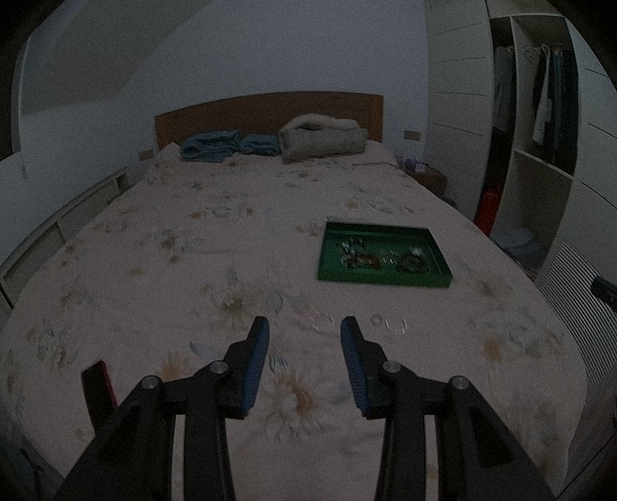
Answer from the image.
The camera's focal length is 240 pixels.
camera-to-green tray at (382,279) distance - 47.4 cm
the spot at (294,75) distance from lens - 141.2 cm
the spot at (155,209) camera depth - 88.2 cm
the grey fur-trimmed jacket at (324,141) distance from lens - 128.1 cm
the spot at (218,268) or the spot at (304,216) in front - the spot at (218,268)
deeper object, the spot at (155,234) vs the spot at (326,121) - the spot at (326,121)
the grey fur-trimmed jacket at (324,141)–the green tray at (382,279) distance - 110.1 cm
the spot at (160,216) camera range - 82.1 cm
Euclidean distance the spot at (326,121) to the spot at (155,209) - 113.6 cm
